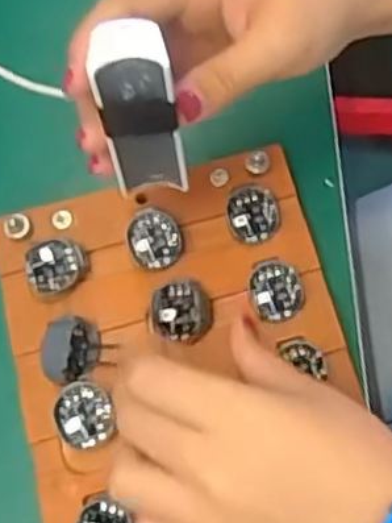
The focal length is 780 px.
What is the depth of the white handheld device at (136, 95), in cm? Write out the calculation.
Opposite edges: (121, 18), (146, 187)
Real size ≈ 6.2 cm
Apparent size = √((146 − 121)² + (187 − 18)²) = 171 px
Distance = focal length × real size ÷ apparent size = 780 × 6.2 ÷ 171 = 28.3 cm
